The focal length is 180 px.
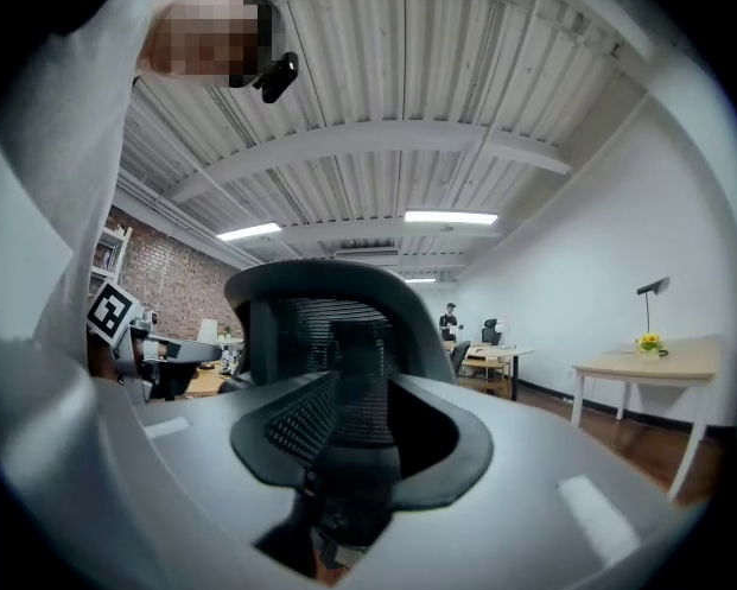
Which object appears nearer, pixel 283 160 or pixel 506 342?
pixel 283 160

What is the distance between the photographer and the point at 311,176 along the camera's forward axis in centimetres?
192.5

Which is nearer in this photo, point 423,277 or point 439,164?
point 439,164

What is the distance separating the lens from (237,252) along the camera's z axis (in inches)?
120.94

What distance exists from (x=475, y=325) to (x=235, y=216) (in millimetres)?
5590

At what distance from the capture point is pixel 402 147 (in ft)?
4.31

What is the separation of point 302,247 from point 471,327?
15.072 ft

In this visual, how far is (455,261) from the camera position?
429.5 centimetres

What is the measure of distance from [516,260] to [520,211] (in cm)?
80.9

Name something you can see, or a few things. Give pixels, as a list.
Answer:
- backrest [329,328]

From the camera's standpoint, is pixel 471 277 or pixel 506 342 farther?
pixel 471 277

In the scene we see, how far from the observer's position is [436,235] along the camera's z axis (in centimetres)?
275.0

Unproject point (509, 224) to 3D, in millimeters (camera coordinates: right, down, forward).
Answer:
(2381, -1152, 2433)

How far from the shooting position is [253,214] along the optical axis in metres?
2.54

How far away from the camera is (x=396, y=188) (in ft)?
7.12

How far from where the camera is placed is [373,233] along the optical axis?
2868mm

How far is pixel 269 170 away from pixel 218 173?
0.61 metres

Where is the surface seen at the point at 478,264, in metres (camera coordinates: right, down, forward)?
(2.562, -0.697, 3.748)
